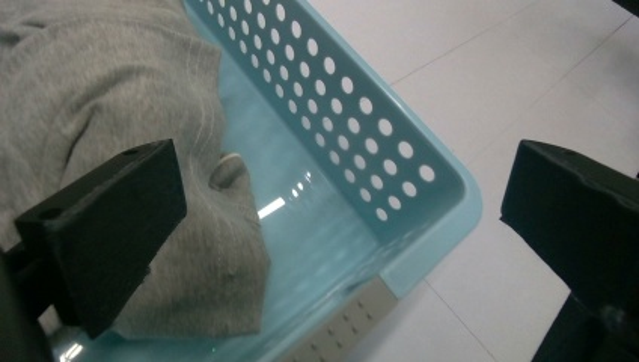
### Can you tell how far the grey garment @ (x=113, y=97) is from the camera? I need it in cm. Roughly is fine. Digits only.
12

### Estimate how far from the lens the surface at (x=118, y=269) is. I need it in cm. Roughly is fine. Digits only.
6

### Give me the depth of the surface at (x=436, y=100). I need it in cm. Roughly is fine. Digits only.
28

